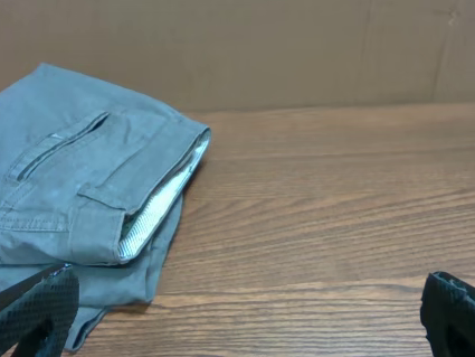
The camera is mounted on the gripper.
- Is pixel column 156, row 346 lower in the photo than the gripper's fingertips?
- Yes.
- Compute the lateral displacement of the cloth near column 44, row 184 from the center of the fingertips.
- 17.6 cm left.
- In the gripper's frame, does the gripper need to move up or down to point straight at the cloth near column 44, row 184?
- Down.
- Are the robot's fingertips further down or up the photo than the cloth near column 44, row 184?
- Down.
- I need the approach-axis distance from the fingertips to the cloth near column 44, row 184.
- 19.2 cm.
